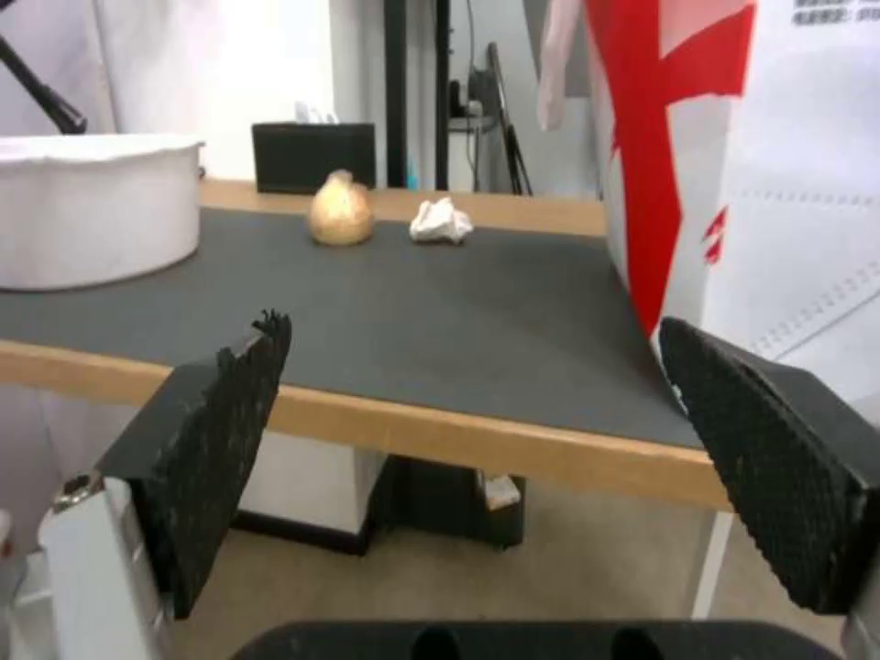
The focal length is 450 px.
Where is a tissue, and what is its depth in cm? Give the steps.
Location: (441, 220)
Endpoints: (414, 218), (471, 221)
Span in pixels = √((471 − 414)² + (221 − 218)²) = 57 px
Real span ≈ 7.3 cm
Depth = focal length × real span ÷ span in pixels = 450 × 7.3 ÷ 57 = 57.6 cm
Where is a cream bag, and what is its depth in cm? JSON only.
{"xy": [340, 211], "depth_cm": 53.7}
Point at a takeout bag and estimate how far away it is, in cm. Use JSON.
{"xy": [780, 182], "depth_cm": 21.2}
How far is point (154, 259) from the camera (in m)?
0.450
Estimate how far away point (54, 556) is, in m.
0.063
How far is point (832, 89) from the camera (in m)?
0.200
